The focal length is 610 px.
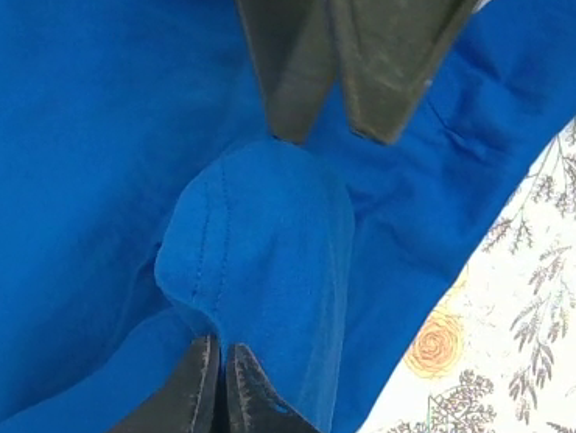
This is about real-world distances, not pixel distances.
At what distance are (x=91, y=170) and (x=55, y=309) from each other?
62mm

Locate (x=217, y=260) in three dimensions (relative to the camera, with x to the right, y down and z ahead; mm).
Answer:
(-19, 12, 161)

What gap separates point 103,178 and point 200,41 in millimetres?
82

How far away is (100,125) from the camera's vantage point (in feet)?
0.88

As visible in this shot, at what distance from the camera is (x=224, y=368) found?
0.400 ft

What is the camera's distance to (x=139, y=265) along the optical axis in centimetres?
26.9

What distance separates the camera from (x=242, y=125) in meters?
0.29

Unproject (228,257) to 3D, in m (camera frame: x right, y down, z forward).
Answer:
(-0.016, 0.011, 0.161)

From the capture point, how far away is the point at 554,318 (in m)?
0.36

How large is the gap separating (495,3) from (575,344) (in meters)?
0.19

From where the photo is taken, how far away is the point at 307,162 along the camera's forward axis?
7.53 inches

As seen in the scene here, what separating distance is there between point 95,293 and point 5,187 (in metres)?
0.06

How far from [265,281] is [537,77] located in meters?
0.23

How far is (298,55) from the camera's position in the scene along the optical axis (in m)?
0.21

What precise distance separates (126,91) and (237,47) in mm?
61

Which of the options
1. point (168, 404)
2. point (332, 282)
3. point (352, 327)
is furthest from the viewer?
point (352, 327)

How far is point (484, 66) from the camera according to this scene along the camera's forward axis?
1.111 ft

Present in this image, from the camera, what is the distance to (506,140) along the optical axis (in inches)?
12.61

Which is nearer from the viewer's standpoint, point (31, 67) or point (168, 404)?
point (168, 404)

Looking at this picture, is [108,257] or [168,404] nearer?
[168,404]

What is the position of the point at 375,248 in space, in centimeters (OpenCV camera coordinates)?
(4.4, 1.7, 31.6)

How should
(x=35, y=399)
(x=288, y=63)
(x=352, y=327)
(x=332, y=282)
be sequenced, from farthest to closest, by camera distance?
(x=352, y=327)
(x=35, y=399)
(x=288, y=63)
(x=332, y=282)

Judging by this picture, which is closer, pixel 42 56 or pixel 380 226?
pixel 42 56
